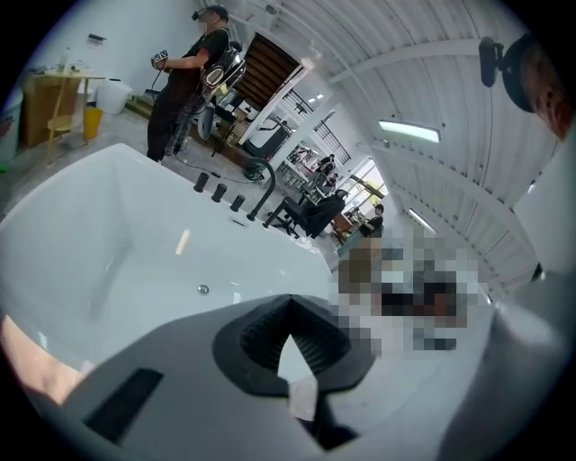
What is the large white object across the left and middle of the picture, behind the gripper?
It is a white bathtub.
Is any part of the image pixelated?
Yes, a patch on the right side.
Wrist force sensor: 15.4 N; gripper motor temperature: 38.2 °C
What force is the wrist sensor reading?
15.4 N
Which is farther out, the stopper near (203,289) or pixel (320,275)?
pixel (320,275)
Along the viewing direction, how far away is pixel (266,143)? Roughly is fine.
262 centimeters
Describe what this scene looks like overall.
A wide fisheye view shows a white bathtub with black fittings, with the gripper in front of it. Behind it is a large workshop-like room with a white ribbed ceiling, bright lights, furniture and several people. One person stands near the tub wearing dark clothes and something on their head.
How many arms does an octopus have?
Eight arms
